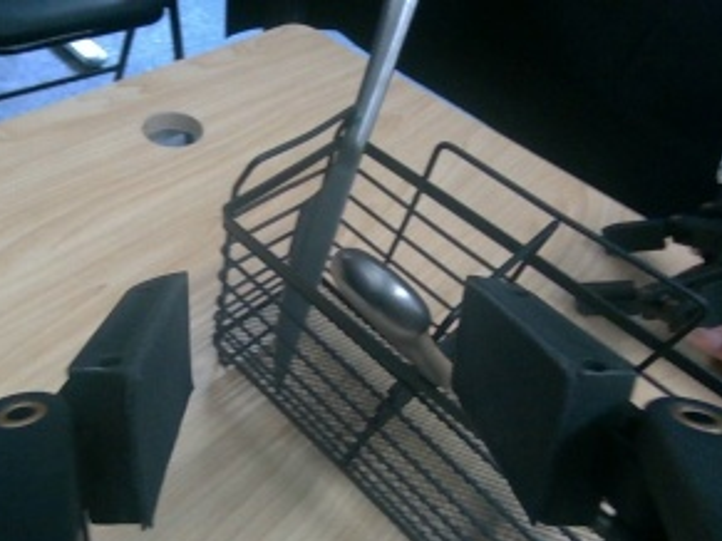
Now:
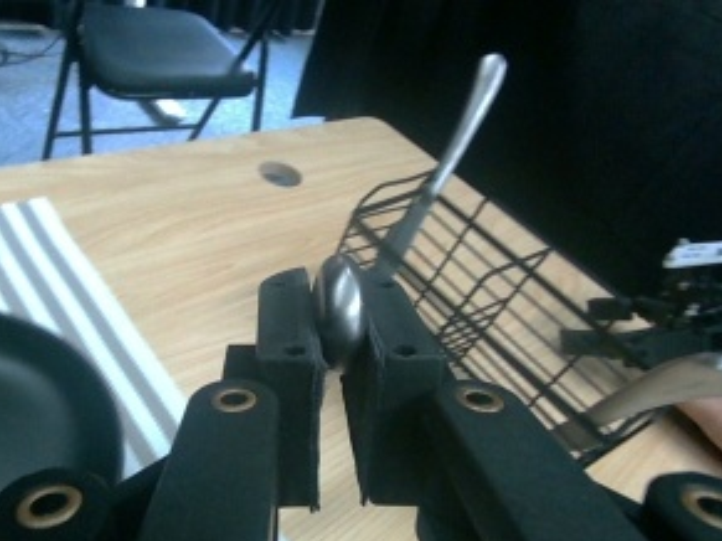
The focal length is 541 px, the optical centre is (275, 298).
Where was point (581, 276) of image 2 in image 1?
[590, 191]
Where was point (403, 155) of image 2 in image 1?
[339, 67]
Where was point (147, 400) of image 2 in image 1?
out of view
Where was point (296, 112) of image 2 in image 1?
[231, 29]
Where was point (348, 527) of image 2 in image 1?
out of view
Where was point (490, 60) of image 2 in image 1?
out of view
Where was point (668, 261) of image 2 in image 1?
out of view
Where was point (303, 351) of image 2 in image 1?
on the gripper
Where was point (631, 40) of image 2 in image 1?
out of view
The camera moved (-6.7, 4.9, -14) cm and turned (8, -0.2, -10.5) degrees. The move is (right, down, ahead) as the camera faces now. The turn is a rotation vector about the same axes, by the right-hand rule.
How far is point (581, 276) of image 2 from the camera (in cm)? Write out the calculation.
Same point in image 1: (590, 191)
Lens distortion: small
Without the rotation = (590, 191) rotated by (-8, 0.2, 10.5) degrees = (597, 326)
Disparity in y = 326 - 276 = 50 px
Pixels from centre = 326 - 298 = 28 px
Depth = (focal length * move down - pixels from centre * move ahead) / disparity = (541 * 4.9 - 28 * (-14)) / 50 = (2650.9 - (-392)) / 50 = 3042.9 / 50 = 60.9 cm
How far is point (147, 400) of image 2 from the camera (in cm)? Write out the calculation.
Same point in image 1: out of view, so can't triangulate
Depth by eye: about 35.8 cm
